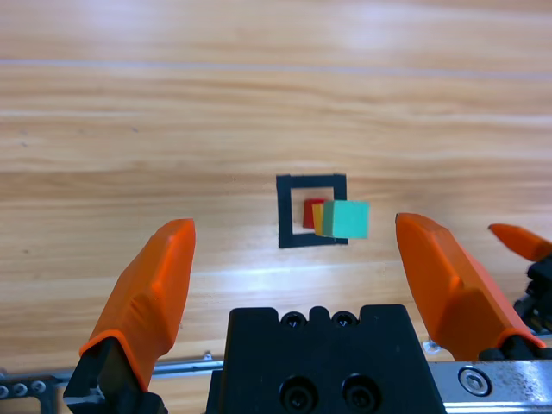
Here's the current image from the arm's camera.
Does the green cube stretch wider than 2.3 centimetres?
Yes.
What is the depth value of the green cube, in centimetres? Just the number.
36.1
